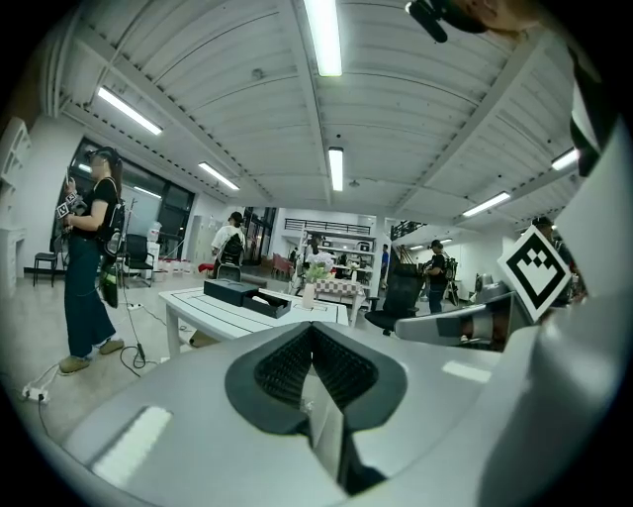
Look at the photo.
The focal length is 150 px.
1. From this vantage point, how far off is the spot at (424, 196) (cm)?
approximately 300.1 cm
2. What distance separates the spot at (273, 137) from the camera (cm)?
approximately 203.9 cm
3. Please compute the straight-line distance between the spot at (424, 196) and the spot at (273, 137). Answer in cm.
approximately 351.5 cm
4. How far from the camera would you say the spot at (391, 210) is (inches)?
approximately 156.9 in
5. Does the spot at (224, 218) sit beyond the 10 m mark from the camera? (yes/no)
no
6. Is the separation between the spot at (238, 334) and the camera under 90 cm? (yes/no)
yes
